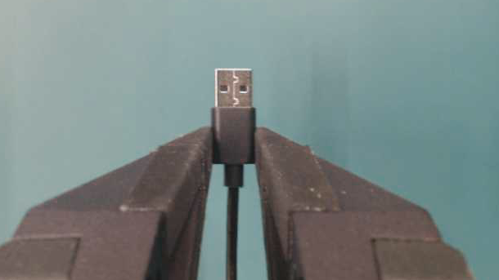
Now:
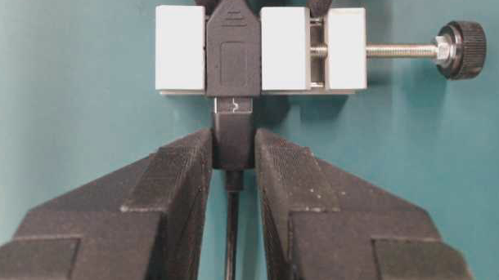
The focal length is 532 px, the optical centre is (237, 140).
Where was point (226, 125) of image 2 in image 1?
moved
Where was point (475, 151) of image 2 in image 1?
out of view
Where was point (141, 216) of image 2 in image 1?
on the gripper
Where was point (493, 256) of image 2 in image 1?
out of view
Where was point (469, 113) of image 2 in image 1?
out of view
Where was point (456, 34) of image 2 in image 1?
out of view
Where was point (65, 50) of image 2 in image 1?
out of view
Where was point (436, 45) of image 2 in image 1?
out of view
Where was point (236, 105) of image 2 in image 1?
moved
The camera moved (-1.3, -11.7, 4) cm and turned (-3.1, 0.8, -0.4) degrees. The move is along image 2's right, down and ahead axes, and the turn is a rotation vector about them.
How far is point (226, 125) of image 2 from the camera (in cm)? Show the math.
In image 1: it moved, so can't triangulate
Depth by eye ≈ 16.7 cm
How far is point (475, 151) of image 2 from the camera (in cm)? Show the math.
In image 1: out of view, so can't triangulate
Depth by eye ≈ 17.3 cm
